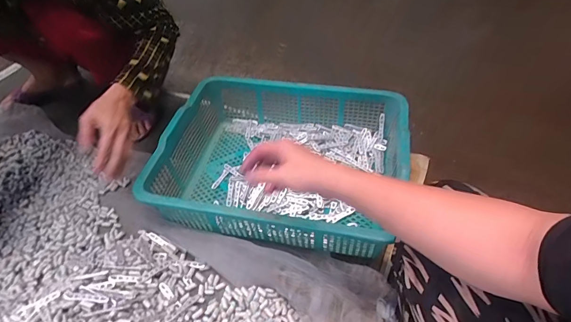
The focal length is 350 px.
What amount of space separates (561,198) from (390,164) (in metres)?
1.38

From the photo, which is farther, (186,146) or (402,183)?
(186,146)

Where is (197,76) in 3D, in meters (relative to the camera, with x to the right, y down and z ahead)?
(-0.333, -0.322, 1.338)

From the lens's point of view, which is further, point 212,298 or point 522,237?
point 212,298

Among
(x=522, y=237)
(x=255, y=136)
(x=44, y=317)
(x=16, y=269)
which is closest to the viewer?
(x=522, y=237)

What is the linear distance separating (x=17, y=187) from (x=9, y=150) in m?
0.17

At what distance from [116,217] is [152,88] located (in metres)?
0.28

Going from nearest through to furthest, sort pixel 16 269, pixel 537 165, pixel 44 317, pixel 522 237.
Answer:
pixel 522 237 < pixel 44 317 < pixel 16 269 < pixel 537 165

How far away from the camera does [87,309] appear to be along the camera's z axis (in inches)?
21.28

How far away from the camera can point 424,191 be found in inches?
14.55

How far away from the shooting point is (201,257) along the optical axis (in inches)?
24.87

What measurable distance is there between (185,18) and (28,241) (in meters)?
1.45

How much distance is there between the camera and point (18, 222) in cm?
73.1

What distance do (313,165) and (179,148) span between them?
17.52 inches

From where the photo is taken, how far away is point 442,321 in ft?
1.26

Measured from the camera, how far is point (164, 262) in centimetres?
64.2

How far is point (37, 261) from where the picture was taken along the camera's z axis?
0.67 meters

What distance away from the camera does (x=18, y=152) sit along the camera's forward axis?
882mm

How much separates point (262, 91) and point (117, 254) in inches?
18.43

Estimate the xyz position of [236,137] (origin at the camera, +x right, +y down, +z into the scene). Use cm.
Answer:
(-12.4, -5.9, 88.2)

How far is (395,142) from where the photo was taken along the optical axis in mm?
728

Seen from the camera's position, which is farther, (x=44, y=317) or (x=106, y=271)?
(x=106, y=271)

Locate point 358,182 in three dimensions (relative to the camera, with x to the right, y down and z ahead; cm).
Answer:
(7.8, 2.3, 37.5)
